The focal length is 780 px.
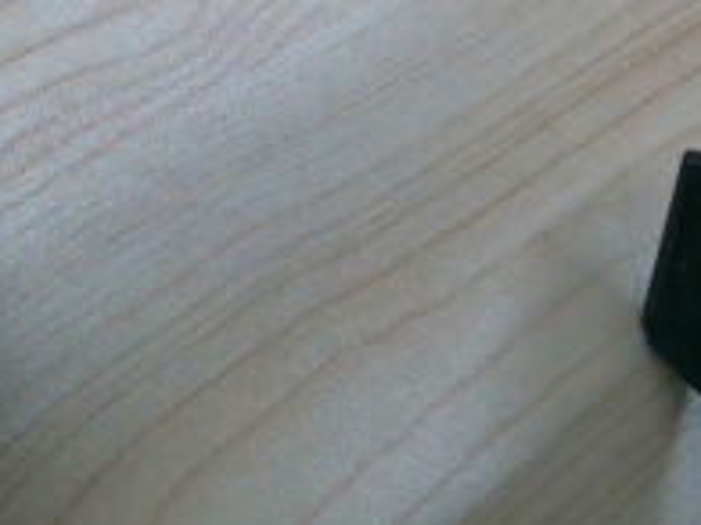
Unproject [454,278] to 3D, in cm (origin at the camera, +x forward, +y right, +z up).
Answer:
(10.9, 1.3, -0.2)

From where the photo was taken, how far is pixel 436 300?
0.11 metres

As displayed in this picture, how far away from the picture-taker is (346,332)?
104mm

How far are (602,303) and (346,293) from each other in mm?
34

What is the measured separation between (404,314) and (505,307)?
0.01m

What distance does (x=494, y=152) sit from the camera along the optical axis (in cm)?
11.5

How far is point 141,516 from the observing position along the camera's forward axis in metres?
0.09

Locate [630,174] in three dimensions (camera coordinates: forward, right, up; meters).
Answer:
(0.118, 0.039, 0.013)

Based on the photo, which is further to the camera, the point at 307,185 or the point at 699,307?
the point at 307,185

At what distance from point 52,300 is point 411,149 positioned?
0.05 metres

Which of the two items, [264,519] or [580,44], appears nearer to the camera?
[264,519]

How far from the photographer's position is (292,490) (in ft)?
0.32

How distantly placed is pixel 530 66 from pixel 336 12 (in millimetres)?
30

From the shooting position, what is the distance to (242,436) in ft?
0.32

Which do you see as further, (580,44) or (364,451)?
(580,44)

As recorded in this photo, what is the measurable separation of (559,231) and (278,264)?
39mm

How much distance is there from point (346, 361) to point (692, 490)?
4.4cm

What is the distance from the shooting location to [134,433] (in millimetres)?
95

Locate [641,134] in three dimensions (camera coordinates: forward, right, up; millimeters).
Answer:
(120, 41, 19)

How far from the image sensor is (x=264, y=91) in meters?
0.11

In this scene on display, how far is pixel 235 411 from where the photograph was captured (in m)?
0.10
